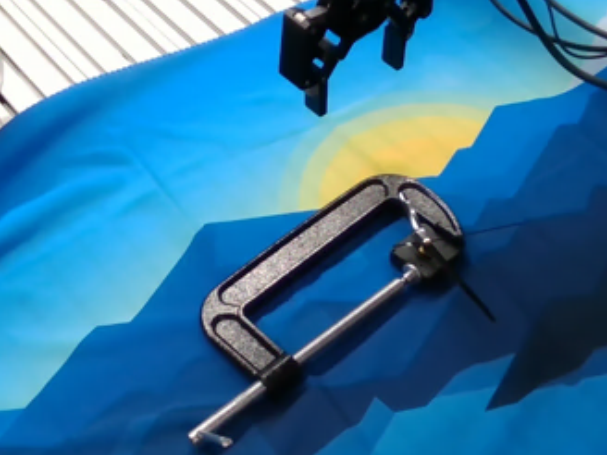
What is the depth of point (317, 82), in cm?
69.5
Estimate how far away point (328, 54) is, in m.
0.674
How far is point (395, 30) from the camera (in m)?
0.736
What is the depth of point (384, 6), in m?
0.674
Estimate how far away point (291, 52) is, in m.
0.673
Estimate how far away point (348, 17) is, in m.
0.663
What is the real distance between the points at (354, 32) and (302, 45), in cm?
4.9
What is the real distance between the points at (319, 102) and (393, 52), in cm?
9.2
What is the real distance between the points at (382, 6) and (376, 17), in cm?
1.2
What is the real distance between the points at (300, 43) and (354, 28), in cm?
4.9
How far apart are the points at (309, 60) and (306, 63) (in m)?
0.004
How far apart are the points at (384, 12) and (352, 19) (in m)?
0.041
